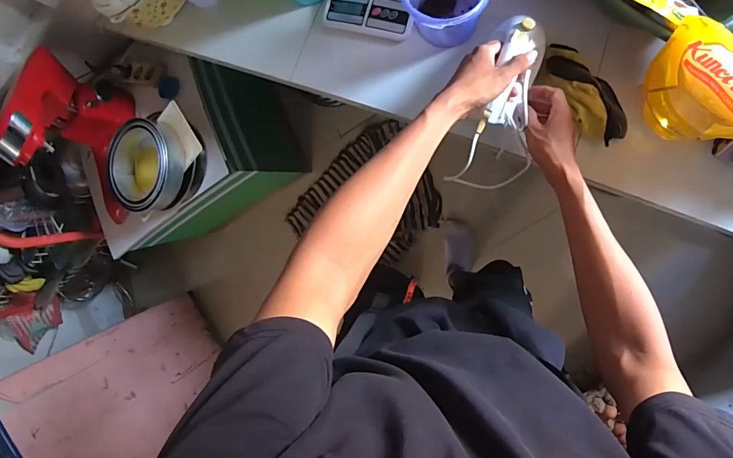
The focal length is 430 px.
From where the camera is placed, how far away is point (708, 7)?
0.456 metres

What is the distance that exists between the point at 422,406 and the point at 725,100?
542 mm

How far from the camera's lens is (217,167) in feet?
2.959

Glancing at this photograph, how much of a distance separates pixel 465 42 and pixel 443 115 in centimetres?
26.7

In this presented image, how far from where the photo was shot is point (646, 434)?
0.254 metres

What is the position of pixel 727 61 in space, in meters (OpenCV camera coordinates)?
(0.438, -0.204, 0.350)

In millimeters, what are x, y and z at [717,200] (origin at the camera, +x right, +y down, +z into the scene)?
(598, -34, 548)

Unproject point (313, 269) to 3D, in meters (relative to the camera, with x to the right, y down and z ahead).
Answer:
(-0.044, 0.033, 0.344)

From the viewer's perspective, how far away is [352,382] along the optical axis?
1.154 ft

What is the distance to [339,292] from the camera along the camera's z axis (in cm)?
35.8

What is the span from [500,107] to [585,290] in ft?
0.865

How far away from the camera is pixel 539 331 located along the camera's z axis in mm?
548

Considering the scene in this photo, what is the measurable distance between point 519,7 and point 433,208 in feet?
2.775

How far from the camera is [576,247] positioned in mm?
444

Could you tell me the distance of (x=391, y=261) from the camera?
1.427 metres

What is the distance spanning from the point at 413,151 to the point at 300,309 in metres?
0.203

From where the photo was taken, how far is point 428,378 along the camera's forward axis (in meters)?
0.383
